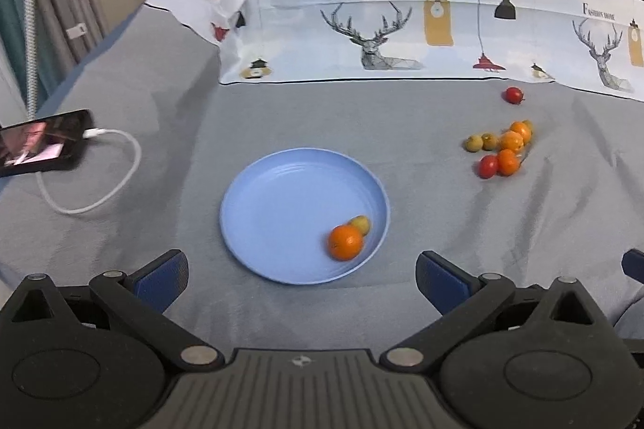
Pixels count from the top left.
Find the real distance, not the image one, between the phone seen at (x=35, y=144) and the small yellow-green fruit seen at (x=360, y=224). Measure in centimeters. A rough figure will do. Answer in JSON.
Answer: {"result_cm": 37}
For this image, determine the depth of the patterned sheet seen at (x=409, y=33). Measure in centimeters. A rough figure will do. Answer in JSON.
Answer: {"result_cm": 69}
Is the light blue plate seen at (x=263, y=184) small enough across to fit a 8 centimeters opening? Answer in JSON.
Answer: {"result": false}
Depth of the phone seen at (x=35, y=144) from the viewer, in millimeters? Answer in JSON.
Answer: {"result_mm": 288}
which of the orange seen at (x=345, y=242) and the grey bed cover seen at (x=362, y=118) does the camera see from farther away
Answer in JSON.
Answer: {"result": "grey bed cover"}
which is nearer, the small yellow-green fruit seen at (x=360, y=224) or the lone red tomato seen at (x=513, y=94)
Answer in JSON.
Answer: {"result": "small yellow-green fruit"}
